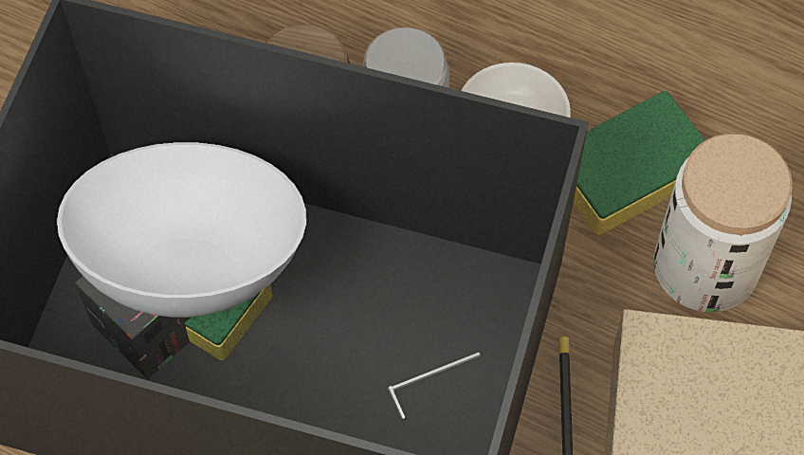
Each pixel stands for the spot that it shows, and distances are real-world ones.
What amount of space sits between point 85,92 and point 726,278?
0.498m

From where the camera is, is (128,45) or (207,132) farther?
(207,132)

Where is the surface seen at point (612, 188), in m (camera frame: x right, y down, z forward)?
(0.164, -0.031, 1.278)

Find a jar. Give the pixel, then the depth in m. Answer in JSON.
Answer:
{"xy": [722, 222], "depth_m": 1.141}

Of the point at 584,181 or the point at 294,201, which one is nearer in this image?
the point at 294,201

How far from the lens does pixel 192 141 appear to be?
49.96 inches

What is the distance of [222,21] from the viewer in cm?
139.1

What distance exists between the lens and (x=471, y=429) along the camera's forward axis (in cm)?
122.1

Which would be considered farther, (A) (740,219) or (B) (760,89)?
(B) (760,89)

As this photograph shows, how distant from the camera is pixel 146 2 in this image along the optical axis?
4.594 ft

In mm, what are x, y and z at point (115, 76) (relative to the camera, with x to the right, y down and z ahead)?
(-212, -112, 1212)

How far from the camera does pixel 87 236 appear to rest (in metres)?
1.161

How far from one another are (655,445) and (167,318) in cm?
36.2

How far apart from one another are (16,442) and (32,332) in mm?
94

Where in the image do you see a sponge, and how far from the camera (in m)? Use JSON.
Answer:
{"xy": [633, 161], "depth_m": 1.288}

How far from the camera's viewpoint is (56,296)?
1.272 m

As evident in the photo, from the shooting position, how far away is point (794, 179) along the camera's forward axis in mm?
1320

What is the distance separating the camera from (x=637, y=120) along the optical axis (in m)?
1.305

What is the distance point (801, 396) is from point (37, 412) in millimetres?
536
